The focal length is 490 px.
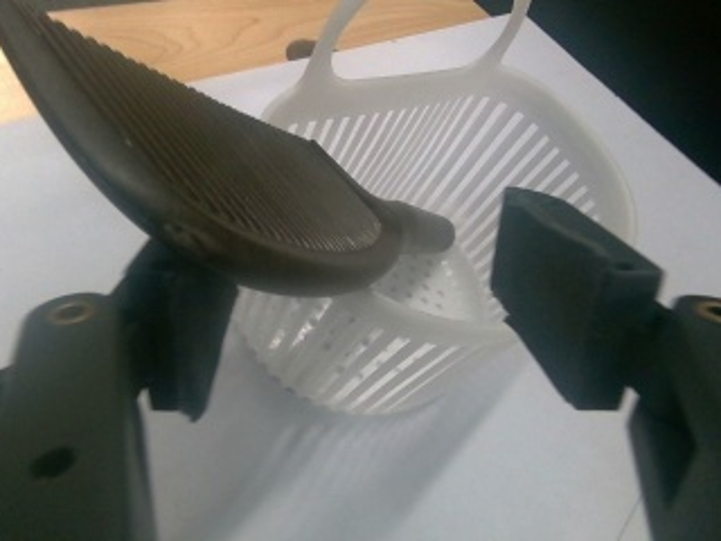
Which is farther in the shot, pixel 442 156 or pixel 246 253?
pixel 442 156

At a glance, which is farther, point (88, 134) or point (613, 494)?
point (613, 494)

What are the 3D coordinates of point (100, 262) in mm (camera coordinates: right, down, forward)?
(-104, -3, 189)

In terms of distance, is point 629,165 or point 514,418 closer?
point 514,418

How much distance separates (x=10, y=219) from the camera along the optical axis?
185mm

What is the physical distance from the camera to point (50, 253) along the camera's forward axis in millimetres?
184

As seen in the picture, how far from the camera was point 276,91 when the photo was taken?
0.285 metres

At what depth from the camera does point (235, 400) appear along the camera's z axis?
7.11 inches

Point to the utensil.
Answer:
(230, 170)

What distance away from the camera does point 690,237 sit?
367 mm

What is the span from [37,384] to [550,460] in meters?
0.214

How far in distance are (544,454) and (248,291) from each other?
5.93 inches

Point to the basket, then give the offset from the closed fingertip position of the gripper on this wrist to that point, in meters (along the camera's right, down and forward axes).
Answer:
[535, 145], offset (0.073, -0.048, 0.099)

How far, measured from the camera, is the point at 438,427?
0.206 meters

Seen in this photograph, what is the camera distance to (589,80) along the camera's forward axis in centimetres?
45.6

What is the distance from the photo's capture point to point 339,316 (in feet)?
0.416

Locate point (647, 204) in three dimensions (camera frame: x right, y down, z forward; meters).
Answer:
(0.212, -0.049, 0.371)

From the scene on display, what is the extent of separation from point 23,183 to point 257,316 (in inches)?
4.75

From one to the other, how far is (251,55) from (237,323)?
0.215 m
